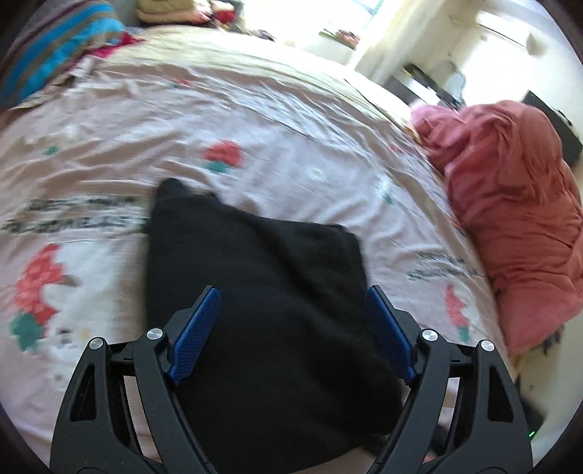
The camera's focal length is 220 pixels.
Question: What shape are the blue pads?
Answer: The blue pads on the gripper are roughly flat, elongated strips with rounded ends.

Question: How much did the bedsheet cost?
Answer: I can't tell the bedsheet's price from the photo.

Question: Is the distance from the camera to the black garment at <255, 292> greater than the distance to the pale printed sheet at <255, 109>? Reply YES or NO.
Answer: NO

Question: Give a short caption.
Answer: Gripper above dark clothing on a bed

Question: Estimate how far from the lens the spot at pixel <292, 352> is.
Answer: 138 mm

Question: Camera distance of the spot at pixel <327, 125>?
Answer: 461 mm

